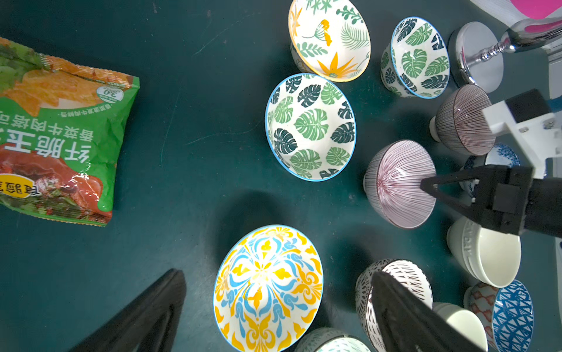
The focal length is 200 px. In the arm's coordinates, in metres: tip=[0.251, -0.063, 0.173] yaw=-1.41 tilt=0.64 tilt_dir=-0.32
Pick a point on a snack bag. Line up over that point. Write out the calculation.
Snack bag: pixel (61, 137)
Where the gripper would land: (235, 225)
Offset right in the picture ≈ -0.155 m
Offset up in the picture ≈ 0.086 m
Picture right, in the arm's axes = (cos(yaw), sin(yaw)) = (cos(-1.41), sin(-1.41)) = (0.160, -0.987)
Picture up, in the arm's axes = (-sin(yaw), cos(yaw)) = (0.987, 0.160)
Move = offset right × picture right + offset up × picture up = -0.155 × (0.160, -0.987) + 0.086 × (0.987, 0.160) = (0.060, 0.167) m
Target = tip + move = (0.251, -0.063) + (0.060, 0.167) = (0.311, 0.104) m
Distance to move = √(0.060² + 0.167²) = 0.177 m
Lined up before the move (within 0.02 m)? 0.177 ≥ 0.02, so no
